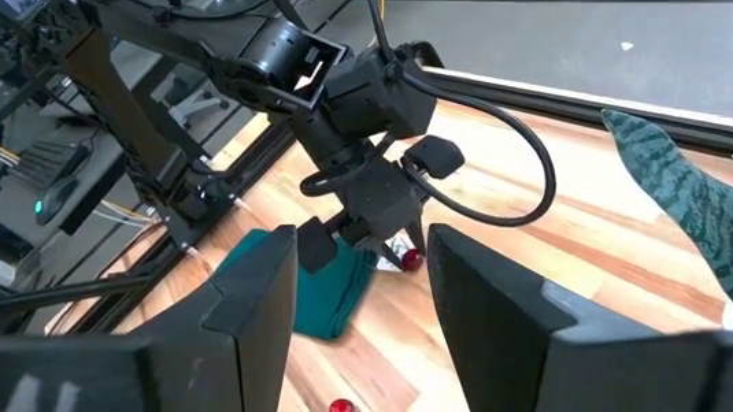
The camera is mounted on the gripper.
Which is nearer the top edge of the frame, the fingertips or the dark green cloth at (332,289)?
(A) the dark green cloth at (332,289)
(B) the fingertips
(B) the fingertips
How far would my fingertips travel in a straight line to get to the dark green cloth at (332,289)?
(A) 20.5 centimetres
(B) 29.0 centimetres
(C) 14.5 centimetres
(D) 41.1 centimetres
(D) 41.1 centimetres
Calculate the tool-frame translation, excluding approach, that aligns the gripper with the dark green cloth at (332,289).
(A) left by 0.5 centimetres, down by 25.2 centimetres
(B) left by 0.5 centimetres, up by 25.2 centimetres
(A) left by 0.5 centimetres, down by 25.2 centimetres
